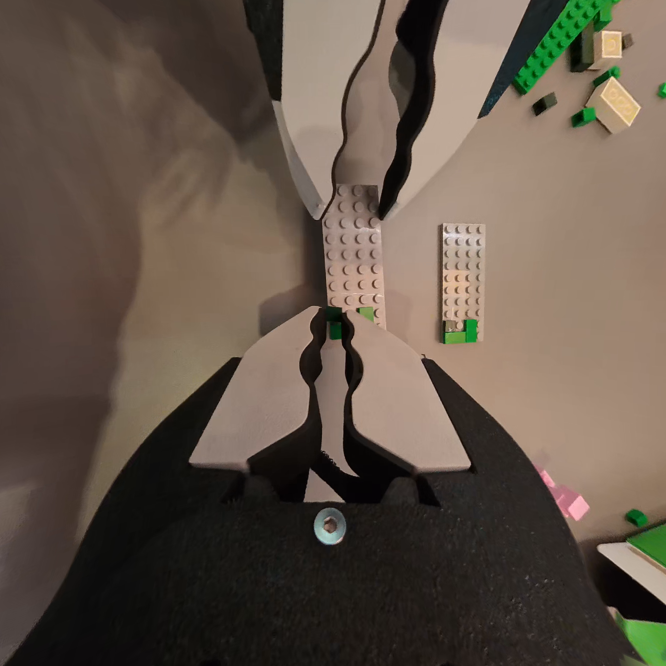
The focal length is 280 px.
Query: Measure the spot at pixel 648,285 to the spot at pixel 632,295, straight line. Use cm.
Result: I'd say 1.7 cm.
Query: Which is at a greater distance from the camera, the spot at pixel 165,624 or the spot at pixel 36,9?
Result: Looks like the spot at pixel 36,9.
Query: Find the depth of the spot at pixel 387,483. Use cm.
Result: It's roughly 6.9 cm from the lens.
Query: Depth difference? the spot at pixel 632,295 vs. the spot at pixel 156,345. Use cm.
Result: Approximately 6.3 cm.
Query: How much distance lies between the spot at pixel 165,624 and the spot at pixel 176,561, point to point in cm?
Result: Around 0.7 cm, point to point.
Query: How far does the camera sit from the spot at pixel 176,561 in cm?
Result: 4.5 cm from the camera.
